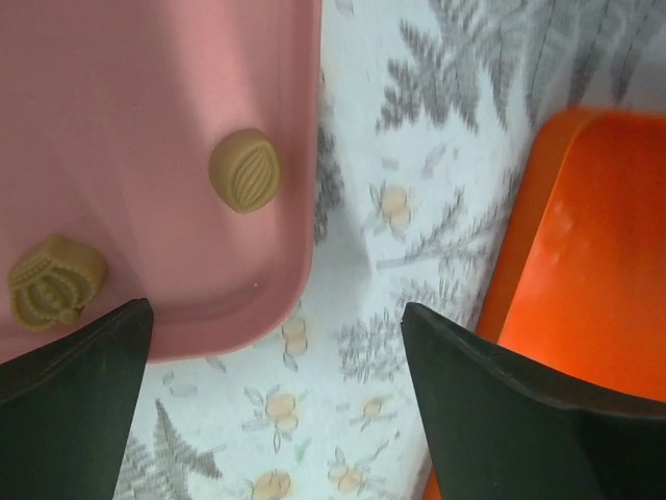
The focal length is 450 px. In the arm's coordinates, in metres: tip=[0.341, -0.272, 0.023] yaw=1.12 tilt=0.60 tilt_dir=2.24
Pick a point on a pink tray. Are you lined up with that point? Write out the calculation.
Pink tray: at (39, 111)
Going straight down, the gripper lands at: (273, 302)
Error right in the picture: about -0.065 m
Error up in the picture: about 0.064 m
Picture right, in the arm's axes = (cos(yaw), sin(yaw)) = (cos(1.12), sin(1.12)) = (0.436, 0.900)
Picture up, in the arm's axes = (-sin(yaw), cos(yaw)) = (-0.900, 0.436)
Move = error right * picture right + error up * picture up = -0.065 * (0.436, 0.900) + 0.064 * (-0.900, 0.436) = (-0.086, -0.031) m
Target = tip + move = (0.341, -0.272) + (-0.086, -0.031) = (0.255, -0.303) m
Distance to move = sqrt((-0.086)^2 + (-0.031)^2) = 0.091 m
Lined up (within 0.02 m)? 0.091 >= 0.02, so no
